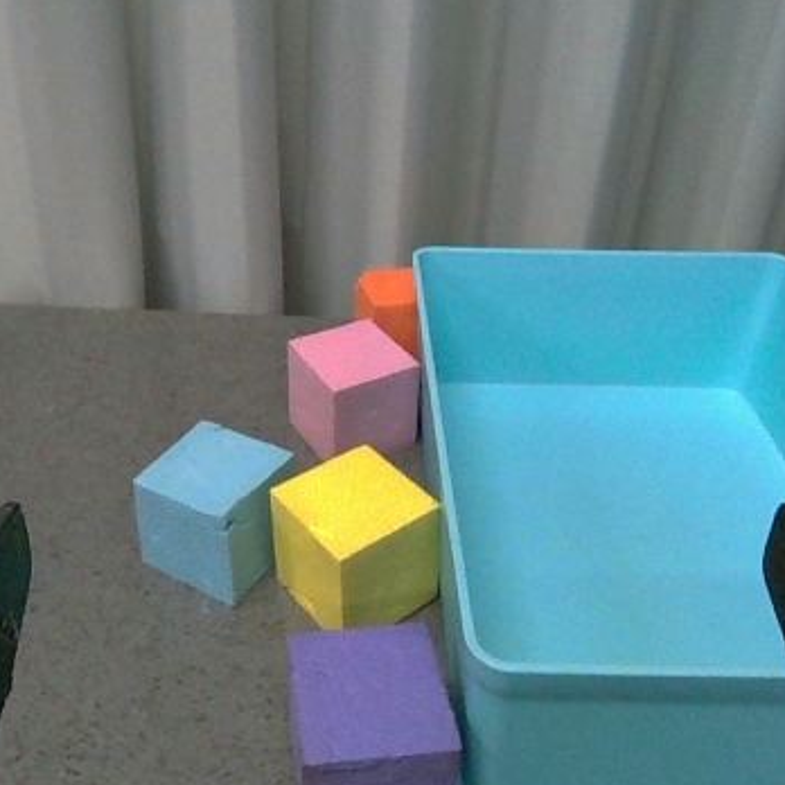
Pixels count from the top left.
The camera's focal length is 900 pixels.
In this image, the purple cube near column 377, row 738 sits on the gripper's right.
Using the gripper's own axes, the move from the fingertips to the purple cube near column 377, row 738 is 1.7 cm right, 21.8 cm down and 12.7 cm forward.
